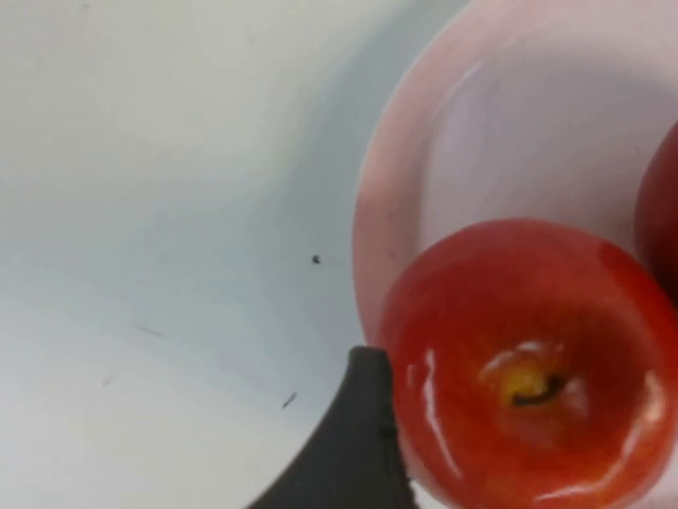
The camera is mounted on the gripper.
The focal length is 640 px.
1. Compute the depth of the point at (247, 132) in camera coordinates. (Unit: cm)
22.7cm
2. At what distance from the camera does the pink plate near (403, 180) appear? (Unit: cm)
20.9cm
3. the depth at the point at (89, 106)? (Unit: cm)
23.7cm
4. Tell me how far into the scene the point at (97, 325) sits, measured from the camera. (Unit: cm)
23.5cm
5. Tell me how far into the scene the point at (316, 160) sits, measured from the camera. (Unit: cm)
22.3cm
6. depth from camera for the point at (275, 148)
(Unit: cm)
22.6cm
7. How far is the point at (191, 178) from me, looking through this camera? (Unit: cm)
23.0cm
